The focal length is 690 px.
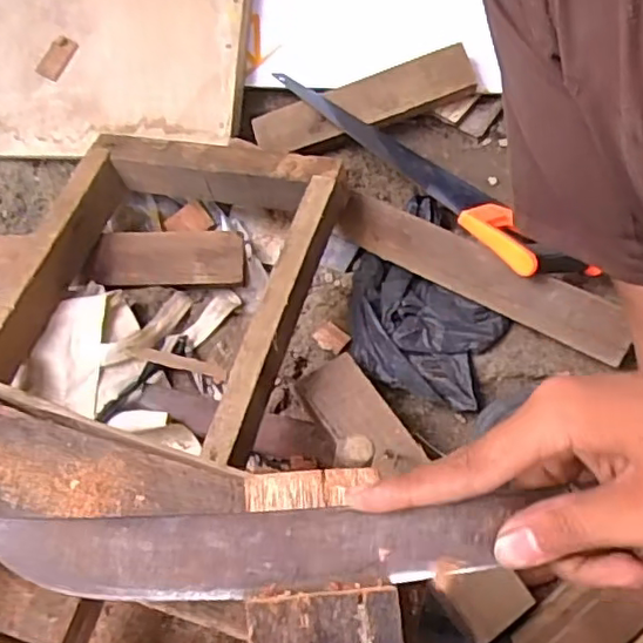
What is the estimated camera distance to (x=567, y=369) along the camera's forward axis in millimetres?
733

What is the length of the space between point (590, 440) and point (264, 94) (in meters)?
0.732

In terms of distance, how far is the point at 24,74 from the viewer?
0.859 meters

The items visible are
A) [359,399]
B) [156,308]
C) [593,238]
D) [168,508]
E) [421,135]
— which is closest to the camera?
[168,508]

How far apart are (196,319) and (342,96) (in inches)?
12.81

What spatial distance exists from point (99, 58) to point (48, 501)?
2.287 feet

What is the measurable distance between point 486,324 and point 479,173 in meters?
0.212

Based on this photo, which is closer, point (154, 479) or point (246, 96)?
point (154, 479)

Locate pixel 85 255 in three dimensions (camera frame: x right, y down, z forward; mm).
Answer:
(-268, -75, 779)

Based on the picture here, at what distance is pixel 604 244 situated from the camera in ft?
1.557

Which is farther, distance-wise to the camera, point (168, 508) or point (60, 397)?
point (60, 397)

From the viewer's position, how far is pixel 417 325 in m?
0.728

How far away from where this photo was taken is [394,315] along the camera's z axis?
2.395 feet

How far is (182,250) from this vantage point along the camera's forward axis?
791 millimetres

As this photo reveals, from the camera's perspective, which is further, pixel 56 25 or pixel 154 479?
pixel 56 25

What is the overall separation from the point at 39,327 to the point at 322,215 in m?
0.325

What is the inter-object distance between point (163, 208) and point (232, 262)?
0.128 meters

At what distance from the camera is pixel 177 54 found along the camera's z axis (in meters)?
0.849

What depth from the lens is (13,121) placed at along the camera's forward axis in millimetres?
854

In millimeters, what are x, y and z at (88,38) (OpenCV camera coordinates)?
(-291, -354, 859)

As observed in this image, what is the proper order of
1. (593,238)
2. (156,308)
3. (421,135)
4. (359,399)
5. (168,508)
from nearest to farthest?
(168,508) → (593,238) → (359,399) → (156,308) → (421,135)

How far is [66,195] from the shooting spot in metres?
0.744

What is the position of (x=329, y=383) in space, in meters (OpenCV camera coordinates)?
(0.008, 0.062, 0.694)
